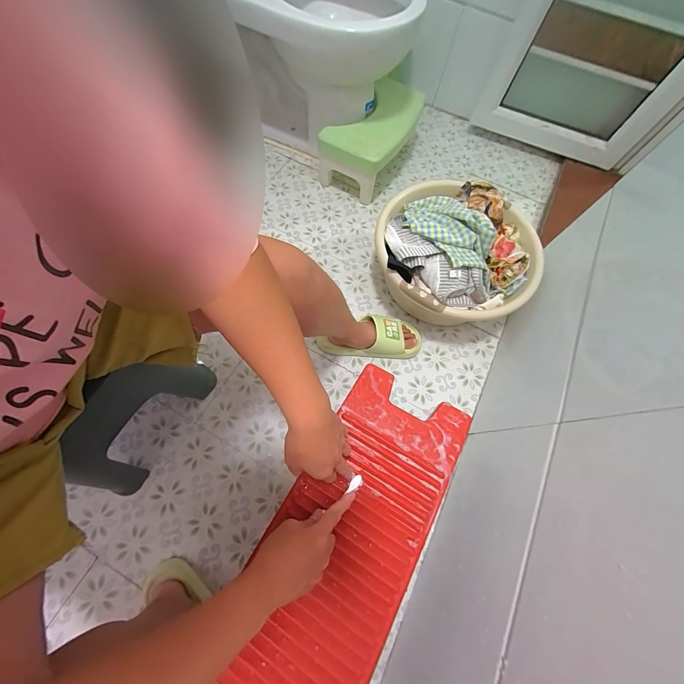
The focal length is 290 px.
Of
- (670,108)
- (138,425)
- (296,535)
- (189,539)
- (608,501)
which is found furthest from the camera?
(670,108)

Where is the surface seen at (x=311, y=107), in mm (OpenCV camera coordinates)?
(-104, -810, 1000)

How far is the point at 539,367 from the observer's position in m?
0.70

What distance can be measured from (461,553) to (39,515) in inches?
28.06

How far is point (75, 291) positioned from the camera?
22.3 centimetres

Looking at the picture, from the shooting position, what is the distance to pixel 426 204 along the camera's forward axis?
802 millimetres

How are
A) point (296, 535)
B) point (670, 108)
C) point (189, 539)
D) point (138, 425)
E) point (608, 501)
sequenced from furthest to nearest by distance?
1. point (670, 108)
2. point (138, 425)
3. point (189, 539)
4. point (608, 501)
5. point (296, 535)

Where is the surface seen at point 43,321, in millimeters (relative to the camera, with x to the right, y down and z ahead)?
(-213, -15, 207)

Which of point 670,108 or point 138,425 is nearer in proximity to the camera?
point 138,425

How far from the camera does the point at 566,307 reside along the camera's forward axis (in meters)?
0.73

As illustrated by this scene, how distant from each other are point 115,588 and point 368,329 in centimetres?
75.1

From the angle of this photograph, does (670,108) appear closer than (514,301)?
No

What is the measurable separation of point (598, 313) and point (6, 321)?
92.9cm

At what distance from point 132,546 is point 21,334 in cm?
63.1

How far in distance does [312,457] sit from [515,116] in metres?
1.35

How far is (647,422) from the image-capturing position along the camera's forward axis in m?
0.38

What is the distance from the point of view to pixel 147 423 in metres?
0.70

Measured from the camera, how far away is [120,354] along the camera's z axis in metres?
0.39

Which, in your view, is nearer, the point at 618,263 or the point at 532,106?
the point at 618,263

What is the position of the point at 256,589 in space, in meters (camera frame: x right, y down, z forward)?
(-0.085, 0.246, 0.287)

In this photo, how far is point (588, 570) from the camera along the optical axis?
35.4 cm

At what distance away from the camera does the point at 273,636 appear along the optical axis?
0.36 m

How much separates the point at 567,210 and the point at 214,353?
1.32 meters
